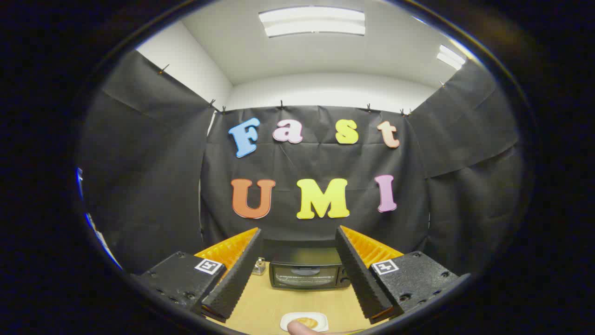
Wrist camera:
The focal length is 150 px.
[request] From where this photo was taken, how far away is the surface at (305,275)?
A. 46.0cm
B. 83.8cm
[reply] A
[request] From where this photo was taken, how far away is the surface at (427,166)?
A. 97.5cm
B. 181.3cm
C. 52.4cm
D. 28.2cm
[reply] A
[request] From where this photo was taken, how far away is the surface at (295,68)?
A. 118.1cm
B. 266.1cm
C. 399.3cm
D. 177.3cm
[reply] D
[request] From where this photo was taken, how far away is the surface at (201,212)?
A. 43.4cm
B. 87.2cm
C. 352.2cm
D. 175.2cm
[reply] B
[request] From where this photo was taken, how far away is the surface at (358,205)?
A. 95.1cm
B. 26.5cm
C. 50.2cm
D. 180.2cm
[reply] A
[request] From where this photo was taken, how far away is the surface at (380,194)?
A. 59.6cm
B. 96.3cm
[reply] B
